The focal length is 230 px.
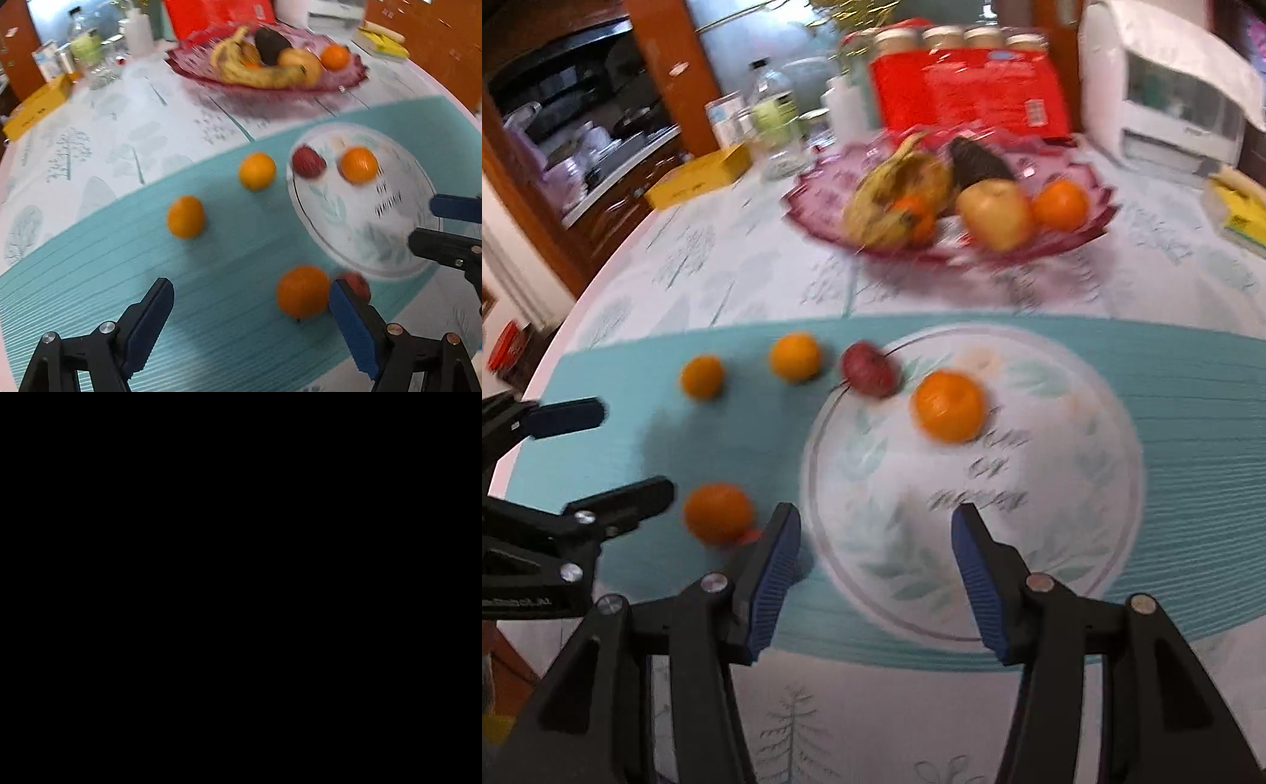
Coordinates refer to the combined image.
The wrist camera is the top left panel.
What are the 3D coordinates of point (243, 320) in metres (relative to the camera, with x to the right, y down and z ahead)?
(0.001, 0.093, 0.154)

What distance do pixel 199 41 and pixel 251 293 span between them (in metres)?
0.369

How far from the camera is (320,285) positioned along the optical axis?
137mm

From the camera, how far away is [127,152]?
0.251 meters

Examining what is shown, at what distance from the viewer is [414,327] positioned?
137 millimetres

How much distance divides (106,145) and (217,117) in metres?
0.152

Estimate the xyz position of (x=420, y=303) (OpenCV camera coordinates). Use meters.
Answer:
(0.170, 0.096, 0.148)

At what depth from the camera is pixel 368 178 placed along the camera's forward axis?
19.7 centimetres

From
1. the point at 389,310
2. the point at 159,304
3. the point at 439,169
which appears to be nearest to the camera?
the point at 159,304

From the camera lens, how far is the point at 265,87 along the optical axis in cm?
21.2

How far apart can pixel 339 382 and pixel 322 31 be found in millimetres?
742

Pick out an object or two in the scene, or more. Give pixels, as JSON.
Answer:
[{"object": "small red fruit", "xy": [356, 285]}]

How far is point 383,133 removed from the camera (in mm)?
268

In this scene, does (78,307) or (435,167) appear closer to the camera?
(78,307)

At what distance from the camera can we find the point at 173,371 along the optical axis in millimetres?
131

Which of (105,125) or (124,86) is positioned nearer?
(105,125)

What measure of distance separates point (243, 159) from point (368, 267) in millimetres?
163

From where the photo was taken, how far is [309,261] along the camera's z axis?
0.178m
